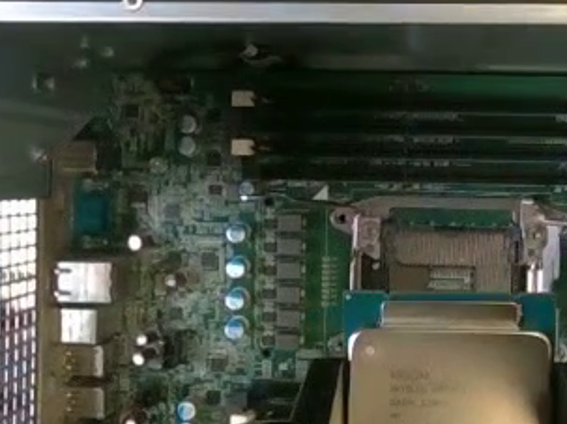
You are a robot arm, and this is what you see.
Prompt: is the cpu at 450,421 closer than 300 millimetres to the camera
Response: Yep.

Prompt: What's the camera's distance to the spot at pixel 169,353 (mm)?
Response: 339

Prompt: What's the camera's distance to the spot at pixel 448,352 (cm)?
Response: 13.9

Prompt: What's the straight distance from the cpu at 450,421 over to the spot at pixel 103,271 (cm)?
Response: 20.5

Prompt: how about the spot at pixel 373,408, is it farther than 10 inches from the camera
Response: Nope.

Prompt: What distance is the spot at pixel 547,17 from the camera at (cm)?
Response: 16.2

